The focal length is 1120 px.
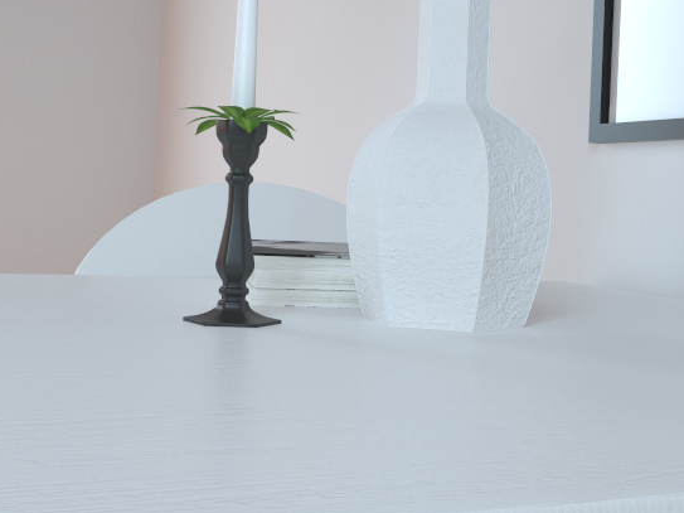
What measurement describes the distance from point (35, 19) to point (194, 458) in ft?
10.0

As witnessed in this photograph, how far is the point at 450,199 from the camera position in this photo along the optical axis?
0.74 m

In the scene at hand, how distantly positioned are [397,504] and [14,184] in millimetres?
3065

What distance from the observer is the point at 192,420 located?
426 mm

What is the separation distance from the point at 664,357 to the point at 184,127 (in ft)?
8.22

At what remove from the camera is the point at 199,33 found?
116 inches

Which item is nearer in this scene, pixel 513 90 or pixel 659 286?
pixel 659 286

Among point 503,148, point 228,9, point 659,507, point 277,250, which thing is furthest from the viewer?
point 228,9

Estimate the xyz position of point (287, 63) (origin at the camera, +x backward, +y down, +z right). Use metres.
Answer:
(-2.28, -0.40, -0.11)

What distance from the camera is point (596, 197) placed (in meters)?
1.28

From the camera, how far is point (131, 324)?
2.34 feet

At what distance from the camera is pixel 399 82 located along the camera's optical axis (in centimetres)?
178

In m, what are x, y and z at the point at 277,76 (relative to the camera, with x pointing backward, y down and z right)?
(-2.34, -0.38, -0.14)

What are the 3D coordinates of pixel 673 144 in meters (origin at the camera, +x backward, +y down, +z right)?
(-1.16, -0.12, 0.35)

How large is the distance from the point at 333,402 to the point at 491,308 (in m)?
0.30

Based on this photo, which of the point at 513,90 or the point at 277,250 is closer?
the point at 277,250

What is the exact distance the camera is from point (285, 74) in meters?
2.30

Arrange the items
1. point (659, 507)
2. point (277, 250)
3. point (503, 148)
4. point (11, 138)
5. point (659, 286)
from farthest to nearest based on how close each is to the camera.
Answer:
point (11, 138) → point (659, 286) → point (277, 250) → point (503, 148) → point (659, 507)

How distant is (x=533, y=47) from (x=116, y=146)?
6.95ft

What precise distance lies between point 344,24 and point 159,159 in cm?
142

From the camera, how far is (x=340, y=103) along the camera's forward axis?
6.61ft

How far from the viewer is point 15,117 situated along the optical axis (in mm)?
3209
